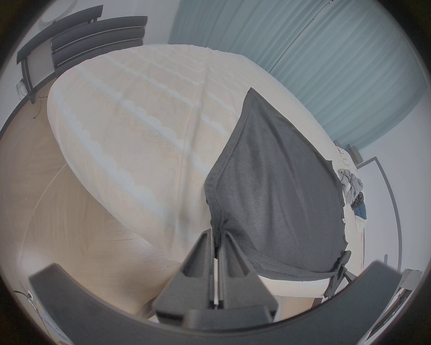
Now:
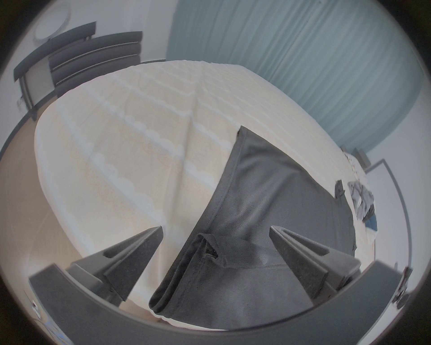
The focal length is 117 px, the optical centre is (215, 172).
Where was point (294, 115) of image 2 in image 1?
[290, 103]
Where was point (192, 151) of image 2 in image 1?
[206, 108]
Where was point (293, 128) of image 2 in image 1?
[288, 112]
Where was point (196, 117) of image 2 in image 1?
[207, 87]
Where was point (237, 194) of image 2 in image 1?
[241, 141]
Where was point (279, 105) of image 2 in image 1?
[277, 93]
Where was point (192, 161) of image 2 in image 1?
[206, 114]
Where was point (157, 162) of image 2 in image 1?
[179, 109]
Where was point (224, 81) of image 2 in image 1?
[228, 66]
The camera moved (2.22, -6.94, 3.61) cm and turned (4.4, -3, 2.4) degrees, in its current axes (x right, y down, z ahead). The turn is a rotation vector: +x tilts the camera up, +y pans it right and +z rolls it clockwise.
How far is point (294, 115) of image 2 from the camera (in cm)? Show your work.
Same point in image 1: (290, 103)
Lens distortion: too large to triangulate
Depth: about 54.0 cm
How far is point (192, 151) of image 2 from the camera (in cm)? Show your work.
Same point in image 1: (206, 108)
Lens distortion: too large to triangulate
Depth: about 16.6 cm
